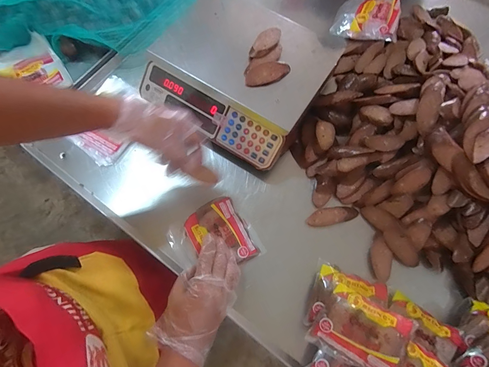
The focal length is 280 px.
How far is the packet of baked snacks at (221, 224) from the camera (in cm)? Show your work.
Endpoints: (183, 265), (246, 221)
Actual size ≈ 15.6 cm
Size in pixels = √((246 − 183)² + (265 − 221)²) = 77 px
Depth = focal length × actual size / size in pixels = 280 × 15.6 / 77 = 56.7 cm
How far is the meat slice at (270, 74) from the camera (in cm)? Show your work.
Endpoints: (245, 78), (290, 68)
Actual size ≈ 9.6 cm
Size in pixels = √((290 − 245)² + (78 − 68)²) = 46 px
Depth = focal length × actual size / size in pixels = 280 × 9.6 / 46 = 58.4 cm
